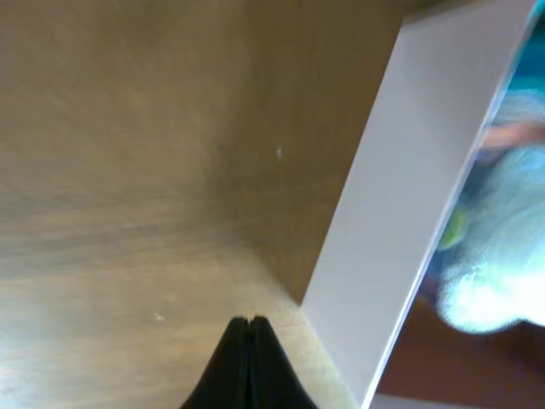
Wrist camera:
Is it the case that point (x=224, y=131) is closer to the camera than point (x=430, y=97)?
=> No
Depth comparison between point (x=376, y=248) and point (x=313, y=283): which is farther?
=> Point (x=313, y=283)
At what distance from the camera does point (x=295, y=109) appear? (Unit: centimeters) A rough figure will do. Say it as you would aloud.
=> Twenty-three centimetres
